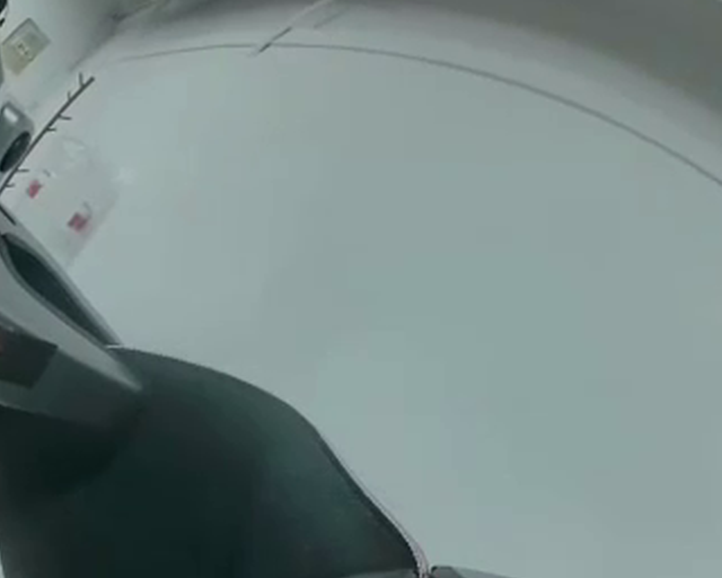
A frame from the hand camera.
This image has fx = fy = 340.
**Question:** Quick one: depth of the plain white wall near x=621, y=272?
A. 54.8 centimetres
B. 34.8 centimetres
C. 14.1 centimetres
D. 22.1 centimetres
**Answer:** A. 54.8 centimetres

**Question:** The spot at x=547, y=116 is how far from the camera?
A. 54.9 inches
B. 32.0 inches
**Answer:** B. 32.0 inches

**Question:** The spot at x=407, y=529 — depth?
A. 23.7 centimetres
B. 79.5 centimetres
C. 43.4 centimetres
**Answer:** C. 43.4 centimetres

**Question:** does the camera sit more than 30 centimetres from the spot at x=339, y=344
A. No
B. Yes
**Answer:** B. Yes

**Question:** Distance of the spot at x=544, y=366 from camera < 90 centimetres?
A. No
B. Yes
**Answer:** B. Yes

